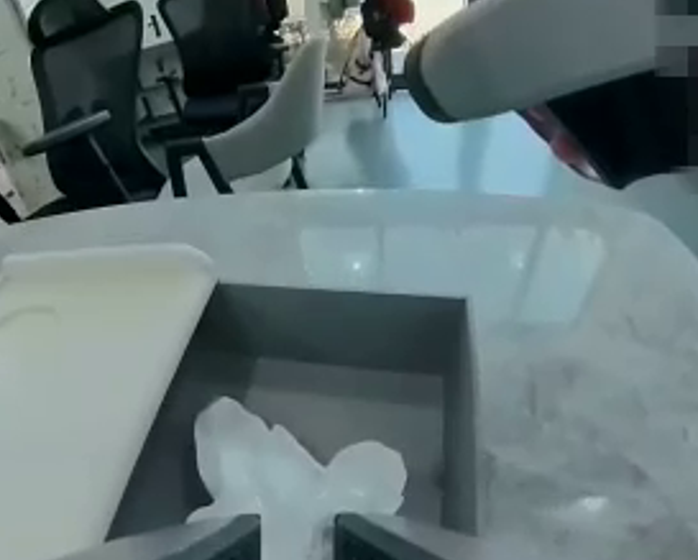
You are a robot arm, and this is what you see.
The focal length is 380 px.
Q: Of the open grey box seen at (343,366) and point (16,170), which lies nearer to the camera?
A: The open grey box seen at (343,366)
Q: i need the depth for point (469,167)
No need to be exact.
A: Approx. 2103 mm
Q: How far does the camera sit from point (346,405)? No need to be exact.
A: Approx. 185 mm
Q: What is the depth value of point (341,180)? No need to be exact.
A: Approx. 2036 mm
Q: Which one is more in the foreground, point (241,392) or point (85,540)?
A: Point (85,540)
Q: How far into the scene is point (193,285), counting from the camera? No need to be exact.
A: Approx. 159 mm
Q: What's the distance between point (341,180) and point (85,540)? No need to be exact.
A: Approx. 2047 mm
